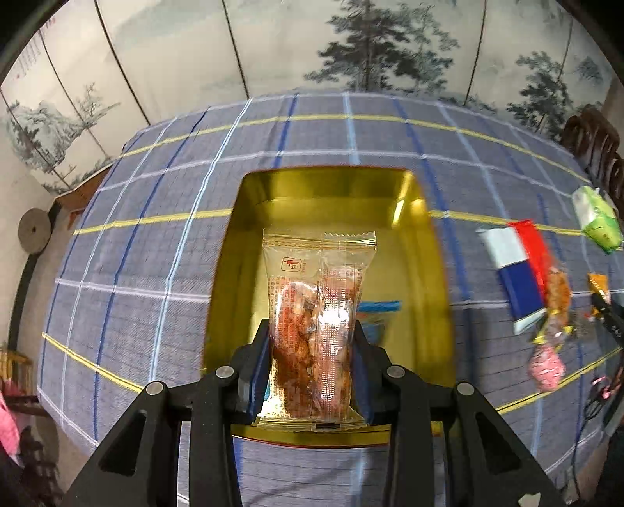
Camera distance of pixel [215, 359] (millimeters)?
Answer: 161 mm
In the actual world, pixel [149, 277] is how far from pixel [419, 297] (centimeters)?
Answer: 29.5 cm
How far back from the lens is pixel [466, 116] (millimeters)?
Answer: 362 mm
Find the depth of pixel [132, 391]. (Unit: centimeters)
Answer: 17.8 cm
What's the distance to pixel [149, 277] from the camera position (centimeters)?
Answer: 24.1 cm
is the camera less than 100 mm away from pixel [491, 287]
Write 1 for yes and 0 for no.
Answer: 0
